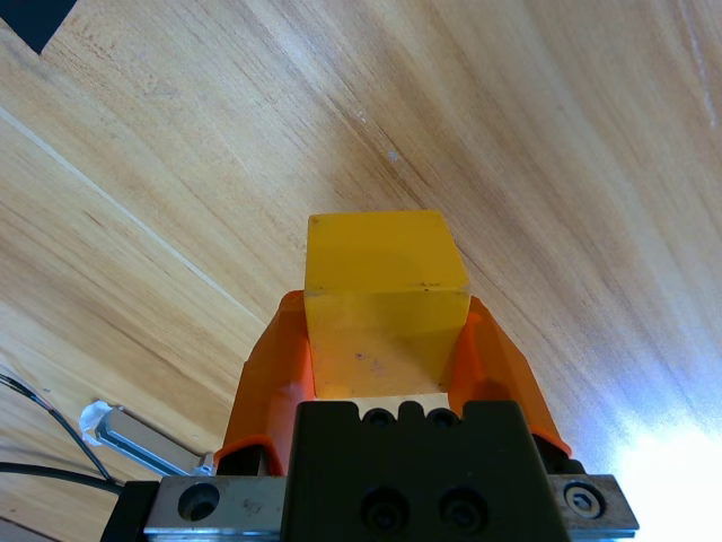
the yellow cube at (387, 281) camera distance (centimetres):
11.2
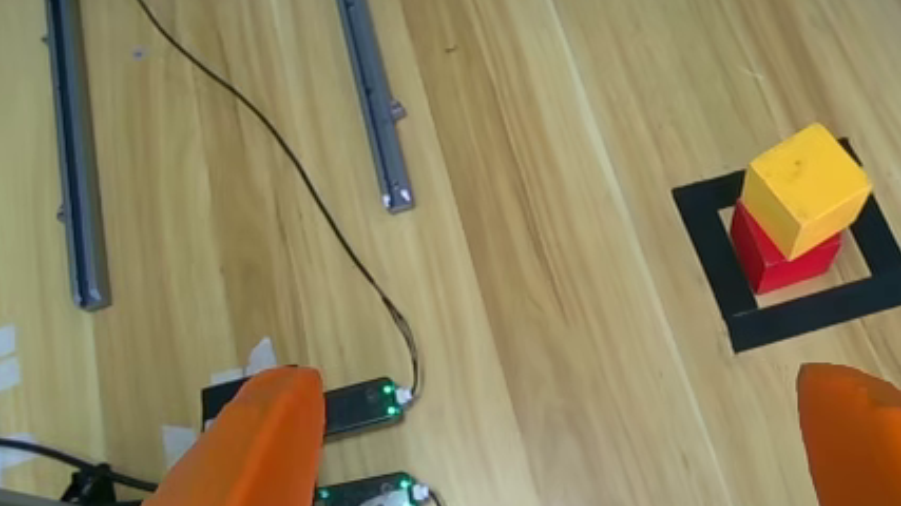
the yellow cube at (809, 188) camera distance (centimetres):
36.9
